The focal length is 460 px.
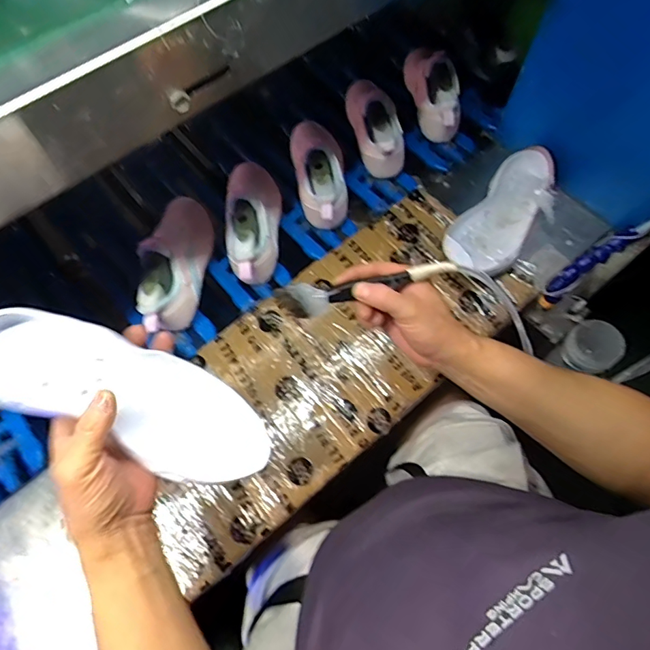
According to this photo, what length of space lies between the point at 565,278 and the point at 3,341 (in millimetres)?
624

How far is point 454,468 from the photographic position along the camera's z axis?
0.609m

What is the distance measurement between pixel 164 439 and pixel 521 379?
1.085ft

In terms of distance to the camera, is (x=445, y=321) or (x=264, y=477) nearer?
(x=445, y=321)

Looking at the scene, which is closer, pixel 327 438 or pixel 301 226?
pixel 327 438

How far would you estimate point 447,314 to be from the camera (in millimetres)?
450

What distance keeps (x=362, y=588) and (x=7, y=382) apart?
0.293m

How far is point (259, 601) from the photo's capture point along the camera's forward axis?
59.2 cm

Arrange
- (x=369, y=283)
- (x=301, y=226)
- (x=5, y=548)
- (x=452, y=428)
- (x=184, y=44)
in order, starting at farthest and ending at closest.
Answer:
(x=301, y=226)
(x=452, y=428)
(x=5, y=548)
(x=369, y=283)
(x=184, y=44)

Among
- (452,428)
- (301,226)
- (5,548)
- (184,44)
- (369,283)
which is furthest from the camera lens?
(301,226)

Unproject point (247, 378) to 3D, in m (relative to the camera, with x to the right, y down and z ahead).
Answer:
(-0.102, 0.070, 0.608)

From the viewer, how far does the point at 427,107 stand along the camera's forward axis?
78.0 cm

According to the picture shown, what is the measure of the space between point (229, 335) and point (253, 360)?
5.0 centimetres

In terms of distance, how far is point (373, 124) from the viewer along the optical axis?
2.372 ft

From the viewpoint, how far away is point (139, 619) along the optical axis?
1.112 ft

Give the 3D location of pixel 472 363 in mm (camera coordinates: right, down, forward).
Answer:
(144, 38, 453)

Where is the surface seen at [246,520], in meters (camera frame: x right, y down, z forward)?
(-0.092, 0.229, 0.542)

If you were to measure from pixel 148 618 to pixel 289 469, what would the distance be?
0.800 ft

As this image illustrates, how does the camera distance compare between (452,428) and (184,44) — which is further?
(452,428)

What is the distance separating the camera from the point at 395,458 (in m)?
0.716

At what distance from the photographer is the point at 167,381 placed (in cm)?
39.7

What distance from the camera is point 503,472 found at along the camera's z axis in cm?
58.9

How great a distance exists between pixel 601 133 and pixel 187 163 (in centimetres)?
69.7
